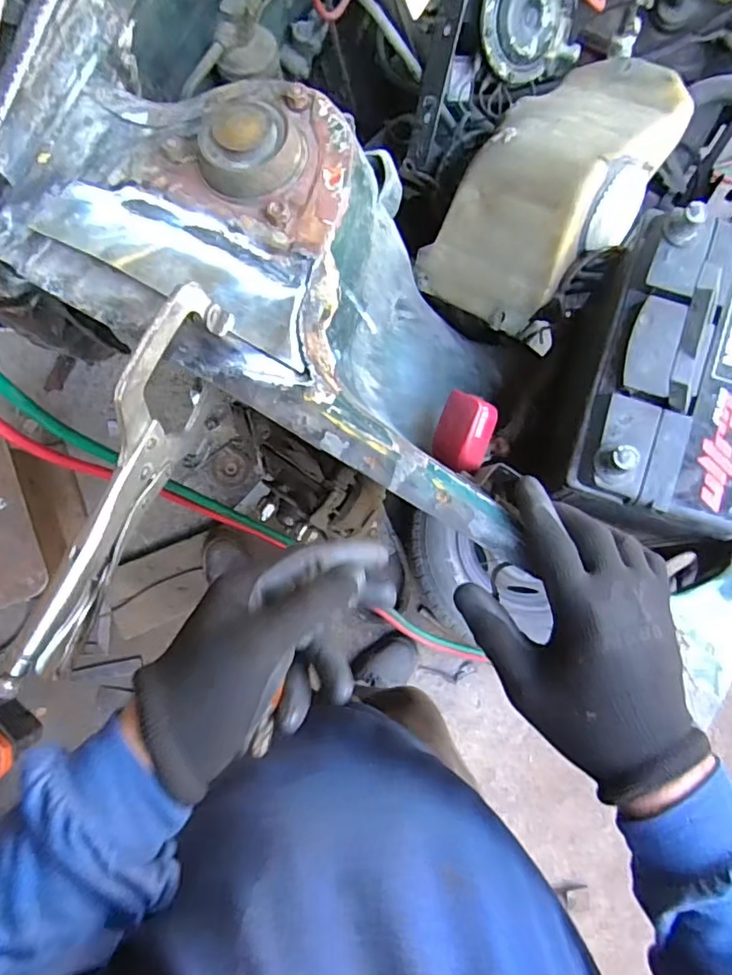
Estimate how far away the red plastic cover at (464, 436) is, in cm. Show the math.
Endpoints: (477, 396), (452, 470)
Real size ~ 6.5 cm
Apparent size = sqrt((477 - 452)**2 + (470 - 396)**2) = 78 px
Focal length ~ 580 px
Distance from the camera = focal length * real size / apparent size = 580 * 6.5 / 78 = 48.3 cm
